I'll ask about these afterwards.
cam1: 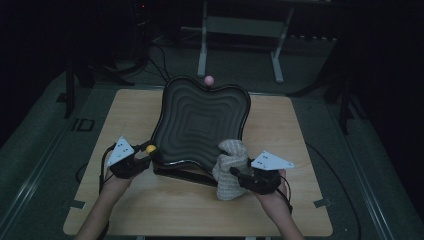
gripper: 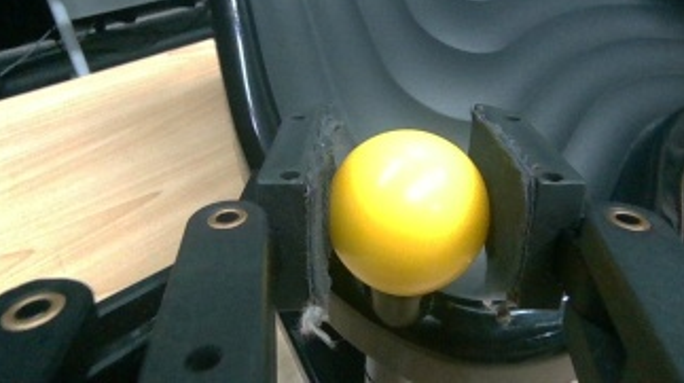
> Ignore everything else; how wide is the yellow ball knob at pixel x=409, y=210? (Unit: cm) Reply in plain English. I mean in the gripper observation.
It measures about 3 cm.
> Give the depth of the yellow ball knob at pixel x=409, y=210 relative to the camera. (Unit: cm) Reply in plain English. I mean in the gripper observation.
Somewhere near 8 cm.
